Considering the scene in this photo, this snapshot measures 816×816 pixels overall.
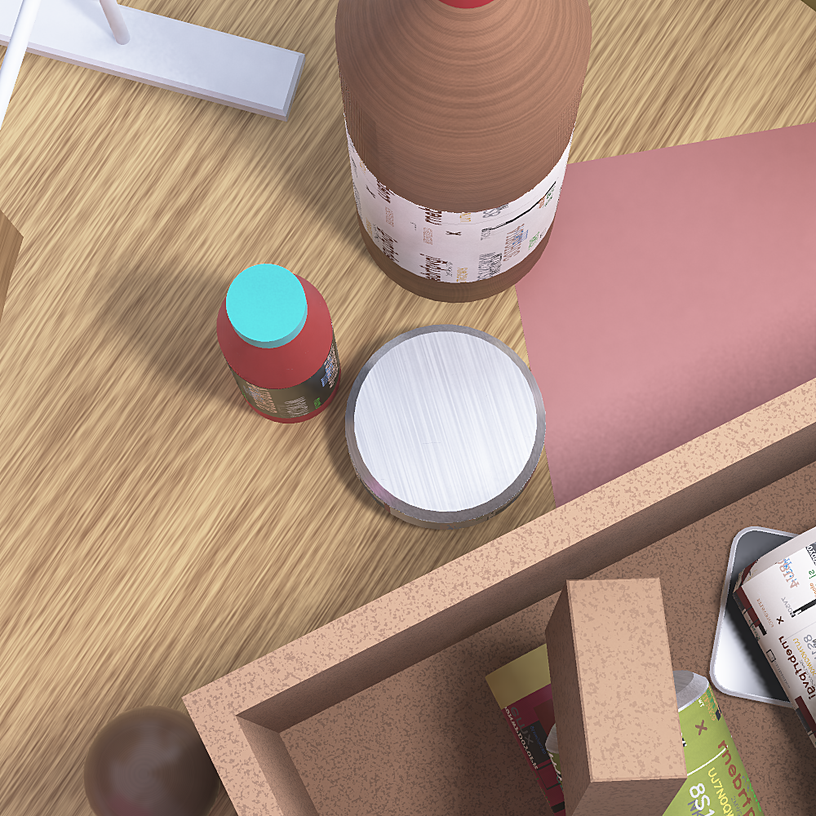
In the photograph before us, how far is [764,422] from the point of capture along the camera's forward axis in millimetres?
754

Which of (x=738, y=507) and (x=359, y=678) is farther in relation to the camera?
(x=738, y=507)

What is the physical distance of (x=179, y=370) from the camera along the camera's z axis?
3.227 ft

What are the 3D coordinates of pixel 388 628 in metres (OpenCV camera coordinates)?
(-0.006, 0.073, 0.743)

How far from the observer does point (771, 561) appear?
89.2 centimetres

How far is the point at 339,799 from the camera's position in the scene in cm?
94.8

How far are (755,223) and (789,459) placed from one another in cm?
15.4

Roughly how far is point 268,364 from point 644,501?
185mm

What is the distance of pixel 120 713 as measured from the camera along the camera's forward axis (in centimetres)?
92.6

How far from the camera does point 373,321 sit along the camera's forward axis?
0.986 meters

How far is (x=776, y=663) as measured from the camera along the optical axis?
2.959ft

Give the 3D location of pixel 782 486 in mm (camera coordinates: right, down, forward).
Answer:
(162, 34, 968)

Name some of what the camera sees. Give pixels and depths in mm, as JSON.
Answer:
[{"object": "ball", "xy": [150, 766], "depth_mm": 898}, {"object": "can", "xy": [445, 426], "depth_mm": 942}]

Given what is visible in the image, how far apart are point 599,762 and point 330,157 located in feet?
1.159

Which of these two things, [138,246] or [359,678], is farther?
[138,246]

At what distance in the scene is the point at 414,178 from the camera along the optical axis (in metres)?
0.800

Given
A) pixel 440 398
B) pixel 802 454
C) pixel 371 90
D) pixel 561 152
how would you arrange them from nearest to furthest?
pixel 371 90 < pixel 561 152 < pixel 802 454 < pixel 440 398

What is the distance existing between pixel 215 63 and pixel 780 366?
28.4 centimetres
